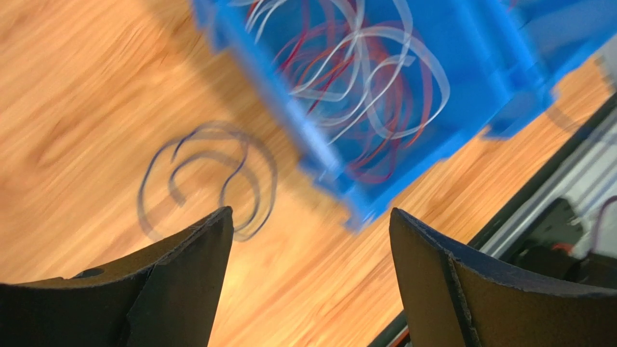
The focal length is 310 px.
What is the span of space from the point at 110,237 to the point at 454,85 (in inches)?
12.78

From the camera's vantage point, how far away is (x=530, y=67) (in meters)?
0.238

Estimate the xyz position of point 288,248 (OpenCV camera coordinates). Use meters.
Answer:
(-0.025, 0.074, 0.318)

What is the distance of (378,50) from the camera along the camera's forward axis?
0.974 ft

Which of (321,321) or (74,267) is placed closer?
(74,267)

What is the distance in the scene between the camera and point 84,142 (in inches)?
10.10

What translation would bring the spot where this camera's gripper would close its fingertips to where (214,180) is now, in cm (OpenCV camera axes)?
(-9.1, -1.6, 14.0)

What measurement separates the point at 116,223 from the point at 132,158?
0.059 metres

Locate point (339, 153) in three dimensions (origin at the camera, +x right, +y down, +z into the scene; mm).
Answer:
(26, -23, 315)

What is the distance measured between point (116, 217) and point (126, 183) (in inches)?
1.21

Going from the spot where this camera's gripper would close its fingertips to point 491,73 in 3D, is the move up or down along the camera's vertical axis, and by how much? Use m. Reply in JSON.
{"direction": "up", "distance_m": 0.094}

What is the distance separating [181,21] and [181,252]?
0.803ft

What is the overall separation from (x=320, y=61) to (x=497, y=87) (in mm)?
149

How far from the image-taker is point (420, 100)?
0.312 m

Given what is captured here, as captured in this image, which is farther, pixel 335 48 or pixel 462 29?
pixel 335 48

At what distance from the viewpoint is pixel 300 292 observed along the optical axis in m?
0.328

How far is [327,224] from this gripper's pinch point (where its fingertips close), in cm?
18.0

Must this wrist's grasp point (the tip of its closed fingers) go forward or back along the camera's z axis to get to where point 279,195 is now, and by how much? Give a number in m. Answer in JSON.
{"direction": "forward", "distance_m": 0.159}

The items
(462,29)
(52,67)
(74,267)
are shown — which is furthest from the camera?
(74,267)

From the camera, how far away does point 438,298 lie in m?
0.091

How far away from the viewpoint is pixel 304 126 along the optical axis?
0.631 feet

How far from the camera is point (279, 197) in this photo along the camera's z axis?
30.9cm

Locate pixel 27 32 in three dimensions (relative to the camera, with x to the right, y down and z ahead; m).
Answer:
(-0.218, -0.110, 0.237)

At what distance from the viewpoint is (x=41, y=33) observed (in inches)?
9.43

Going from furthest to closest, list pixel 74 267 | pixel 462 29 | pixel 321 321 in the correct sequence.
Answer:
pixel 321 321 → pixel 74 267 → pixel 462 29

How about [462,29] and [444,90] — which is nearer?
[462,29]

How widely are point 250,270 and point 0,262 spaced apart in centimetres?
20.1
